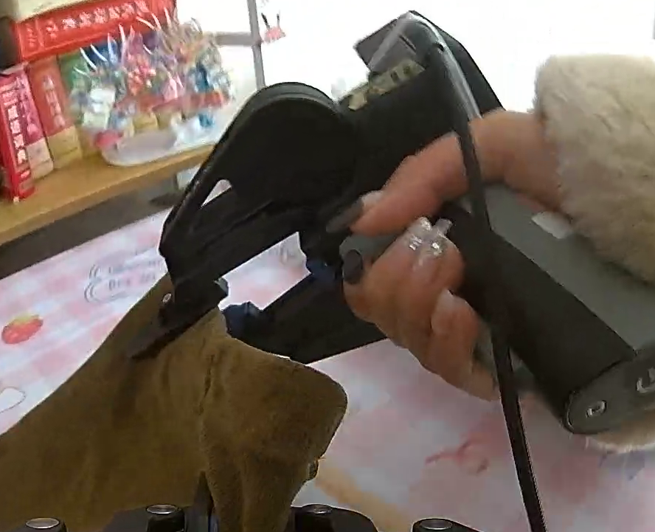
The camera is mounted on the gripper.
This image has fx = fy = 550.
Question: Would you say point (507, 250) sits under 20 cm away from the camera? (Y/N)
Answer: Y

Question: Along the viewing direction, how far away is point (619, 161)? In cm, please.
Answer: Roughly 11.7 cm.

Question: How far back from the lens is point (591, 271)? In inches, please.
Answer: 4.8 in from the camera.

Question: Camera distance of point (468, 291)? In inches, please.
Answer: Approximately 5.9 in.

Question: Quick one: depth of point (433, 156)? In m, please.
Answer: 0.167 m or so.

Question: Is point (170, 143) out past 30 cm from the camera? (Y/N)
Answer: Y

